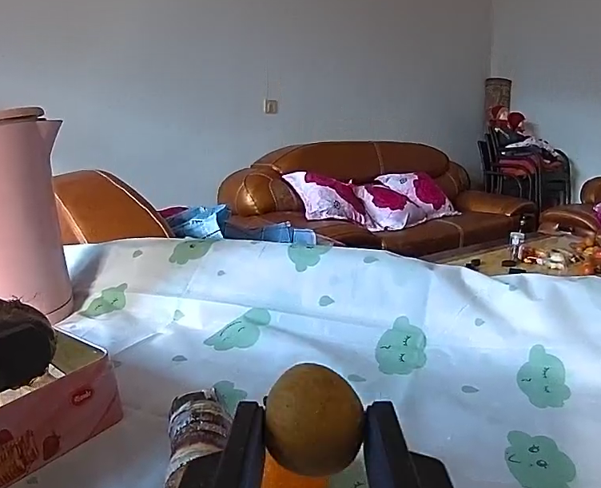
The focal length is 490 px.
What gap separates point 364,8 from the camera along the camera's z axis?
3.376m

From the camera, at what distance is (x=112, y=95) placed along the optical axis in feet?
8.089

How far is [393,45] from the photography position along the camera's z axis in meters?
3.599

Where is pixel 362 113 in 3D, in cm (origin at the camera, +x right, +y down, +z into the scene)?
(44.9, -96.8, 350.9)

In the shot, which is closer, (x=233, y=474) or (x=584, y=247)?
(x=233, y=474)

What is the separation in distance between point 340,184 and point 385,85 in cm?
131.0

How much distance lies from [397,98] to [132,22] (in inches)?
82.72

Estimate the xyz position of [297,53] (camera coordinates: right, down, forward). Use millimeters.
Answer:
(-23, -1275, 3116)

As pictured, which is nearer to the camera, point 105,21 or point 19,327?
point 19,327

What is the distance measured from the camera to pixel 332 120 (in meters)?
3.363

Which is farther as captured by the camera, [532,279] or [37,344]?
[532,279]

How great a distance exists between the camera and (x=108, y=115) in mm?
2472

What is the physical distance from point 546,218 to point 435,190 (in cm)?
83.8

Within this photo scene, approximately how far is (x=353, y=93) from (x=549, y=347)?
329.6cm

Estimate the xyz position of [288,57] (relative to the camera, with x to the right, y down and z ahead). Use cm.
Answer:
(-8.5, -123.7, 307.8)

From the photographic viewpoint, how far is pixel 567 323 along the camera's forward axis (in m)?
0.359

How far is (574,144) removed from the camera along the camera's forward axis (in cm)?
378.8

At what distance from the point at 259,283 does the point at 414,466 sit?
15.53 inches

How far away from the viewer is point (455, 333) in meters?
0.391

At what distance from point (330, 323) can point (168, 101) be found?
8.272 feet

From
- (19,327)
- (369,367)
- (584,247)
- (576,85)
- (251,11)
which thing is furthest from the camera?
(576,85)

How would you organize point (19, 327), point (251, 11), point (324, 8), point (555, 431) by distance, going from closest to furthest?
point (19, 327) < point (555, 431) < point (251, 11) < point (324, 8)

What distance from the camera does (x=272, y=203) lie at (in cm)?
265.4
